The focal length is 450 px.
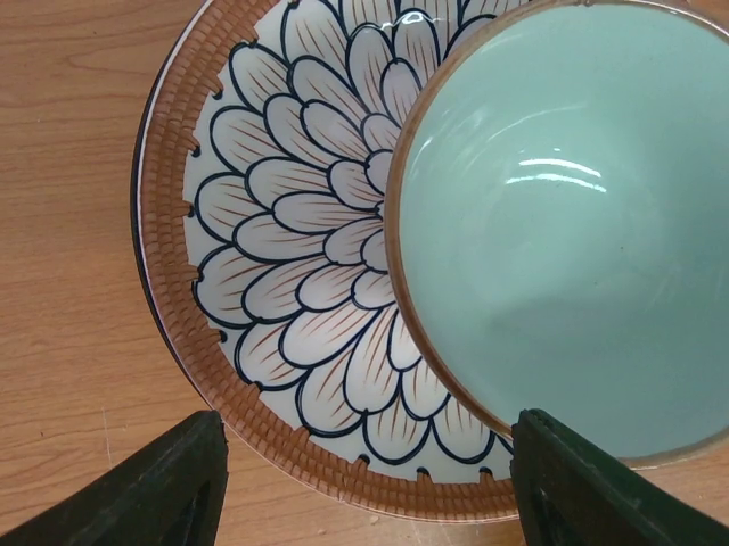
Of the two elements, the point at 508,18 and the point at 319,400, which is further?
the point at 319,400

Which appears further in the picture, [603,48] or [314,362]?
[314,362]

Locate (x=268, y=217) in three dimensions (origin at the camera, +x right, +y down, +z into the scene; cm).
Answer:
(-3.4, -2.1, 16.4)

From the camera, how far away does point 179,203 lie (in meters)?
0.14

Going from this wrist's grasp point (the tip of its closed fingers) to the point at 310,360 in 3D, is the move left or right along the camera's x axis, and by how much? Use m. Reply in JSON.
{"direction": "left", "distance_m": 0.019}

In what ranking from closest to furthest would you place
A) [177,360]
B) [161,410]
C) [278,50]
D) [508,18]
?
[508,18] → [177,360] → [278,50] → [161,410]

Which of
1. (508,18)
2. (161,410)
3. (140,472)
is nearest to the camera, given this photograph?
(140,472)

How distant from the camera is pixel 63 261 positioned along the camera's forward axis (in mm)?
206

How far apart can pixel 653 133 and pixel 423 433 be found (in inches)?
4.78

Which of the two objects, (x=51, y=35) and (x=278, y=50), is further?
(x=51, y=35)

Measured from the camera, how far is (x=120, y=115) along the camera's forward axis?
21.0cm

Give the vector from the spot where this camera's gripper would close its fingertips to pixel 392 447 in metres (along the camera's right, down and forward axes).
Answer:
(0.009, 0.025, 0.057)

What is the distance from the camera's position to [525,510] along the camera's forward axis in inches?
3.39

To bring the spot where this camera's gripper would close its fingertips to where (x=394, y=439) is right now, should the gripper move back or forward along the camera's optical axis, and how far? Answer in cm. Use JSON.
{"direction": "forward", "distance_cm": 5.9}

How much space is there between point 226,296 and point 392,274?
7.3 cm

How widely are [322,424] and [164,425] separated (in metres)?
0.10

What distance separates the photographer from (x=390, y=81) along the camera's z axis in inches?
6.72

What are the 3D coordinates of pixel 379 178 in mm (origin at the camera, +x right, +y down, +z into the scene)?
(7, -37, 170)

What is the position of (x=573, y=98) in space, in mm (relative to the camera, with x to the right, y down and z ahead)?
(63, -52, 130)

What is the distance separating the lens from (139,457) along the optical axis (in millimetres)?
70

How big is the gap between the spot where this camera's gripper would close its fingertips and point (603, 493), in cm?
4.8

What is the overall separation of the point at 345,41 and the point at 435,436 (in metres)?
0.15

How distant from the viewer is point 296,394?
151 mm

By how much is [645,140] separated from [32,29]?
10.51 inches

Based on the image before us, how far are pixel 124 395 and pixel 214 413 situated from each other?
140mm

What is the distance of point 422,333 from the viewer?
10.0 cm

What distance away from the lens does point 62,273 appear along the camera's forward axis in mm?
205
